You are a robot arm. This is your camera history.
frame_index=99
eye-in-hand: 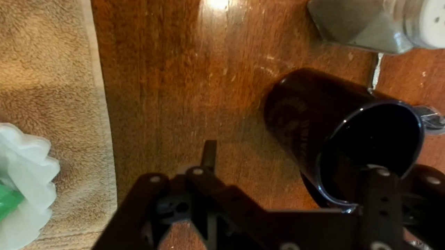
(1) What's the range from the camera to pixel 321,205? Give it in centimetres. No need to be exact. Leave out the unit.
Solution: 24
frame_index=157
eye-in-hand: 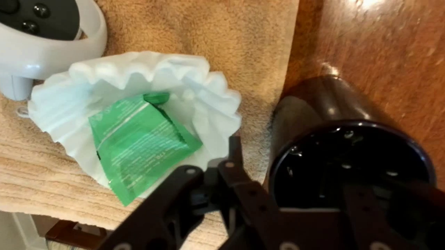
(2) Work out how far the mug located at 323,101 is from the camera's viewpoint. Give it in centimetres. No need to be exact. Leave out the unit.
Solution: 15
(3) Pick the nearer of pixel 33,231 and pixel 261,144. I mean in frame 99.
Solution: pixel 33,231
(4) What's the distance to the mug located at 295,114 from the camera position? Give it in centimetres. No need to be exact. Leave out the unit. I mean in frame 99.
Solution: 20
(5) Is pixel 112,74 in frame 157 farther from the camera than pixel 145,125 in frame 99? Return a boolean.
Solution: False
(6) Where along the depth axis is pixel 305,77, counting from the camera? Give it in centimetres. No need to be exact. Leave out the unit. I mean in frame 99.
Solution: 22
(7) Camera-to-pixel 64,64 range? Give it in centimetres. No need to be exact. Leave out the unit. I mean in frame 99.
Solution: 19
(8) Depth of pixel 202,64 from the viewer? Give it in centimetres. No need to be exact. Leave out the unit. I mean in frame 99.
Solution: 22
